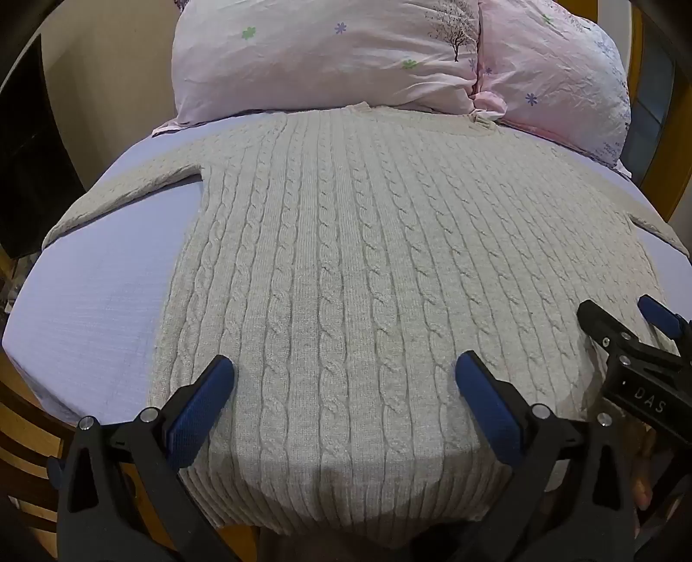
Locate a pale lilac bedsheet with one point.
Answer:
(100, 311)

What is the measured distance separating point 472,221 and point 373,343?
0.12 m

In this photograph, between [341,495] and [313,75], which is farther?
[313,75]

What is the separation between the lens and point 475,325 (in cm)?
11.5

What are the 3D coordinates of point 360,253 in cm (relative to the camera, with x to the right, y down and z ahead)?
(1.3, -1.8, 14.5)

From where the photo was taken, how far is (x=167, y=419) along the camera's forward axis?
0.199 feet

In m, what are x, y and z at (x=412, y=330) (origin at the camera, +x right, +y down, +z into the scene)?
(0.034, 0.020, 0.116)

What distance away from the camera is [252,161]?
0.718 ft

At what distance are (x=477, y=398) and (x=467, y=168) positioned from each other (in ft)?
0.71

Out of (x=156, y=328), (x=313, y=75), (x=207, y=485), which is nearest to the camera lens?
(x=207, y=485)

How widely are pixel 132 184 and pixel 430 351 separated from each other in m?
0.34

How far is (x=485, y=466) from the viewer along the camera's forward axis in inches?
2.96

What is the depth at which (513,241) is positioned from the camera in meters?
0.15

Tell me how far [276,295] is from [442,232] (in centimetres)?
10.8

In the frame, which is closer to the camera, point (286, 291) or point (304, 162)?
point (286, 291)

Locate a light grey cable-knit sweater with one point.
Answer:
(346, 268)

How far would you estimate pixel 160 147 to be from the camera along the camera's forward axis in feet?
1.07

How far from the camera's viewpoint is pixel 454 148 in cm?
24.3

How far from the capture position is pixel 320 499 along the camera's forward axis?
0.245 feet
